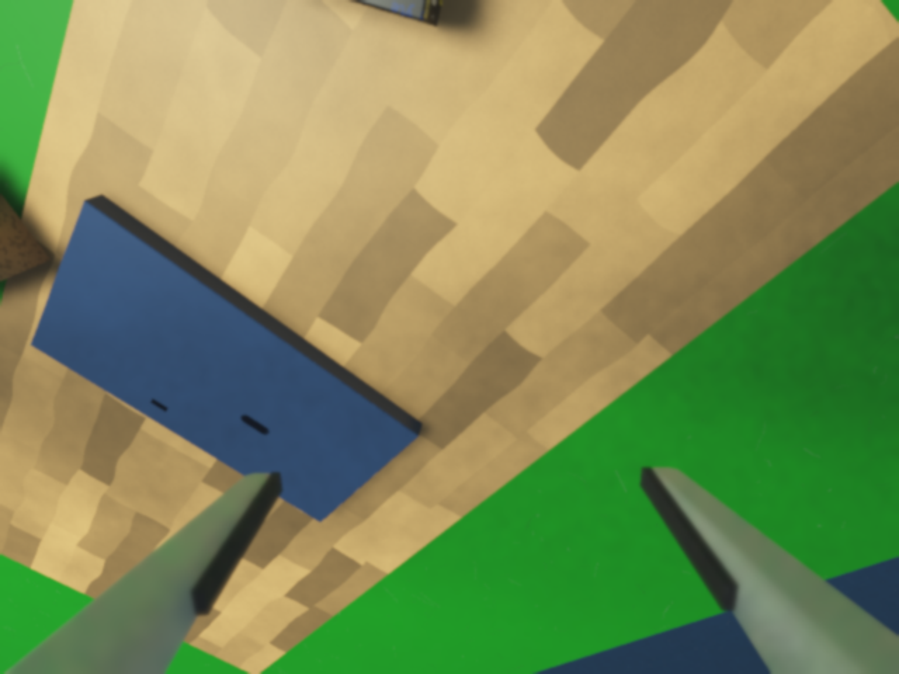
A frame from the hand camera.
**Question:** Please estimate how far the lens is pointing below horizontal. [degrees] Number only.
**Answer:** 59

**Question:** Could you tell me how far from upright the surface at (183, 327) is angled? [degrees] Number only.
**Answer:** 90

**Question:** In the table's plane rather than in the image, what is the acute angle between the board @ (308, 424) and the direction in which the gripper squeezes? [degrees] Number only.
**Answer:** 41

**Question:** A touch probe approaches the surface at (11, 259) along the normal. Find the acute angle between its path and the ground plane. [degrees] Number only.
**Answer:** 0

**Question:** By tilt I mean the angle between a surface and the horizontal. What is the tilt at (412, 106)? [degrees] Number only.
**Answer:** 0

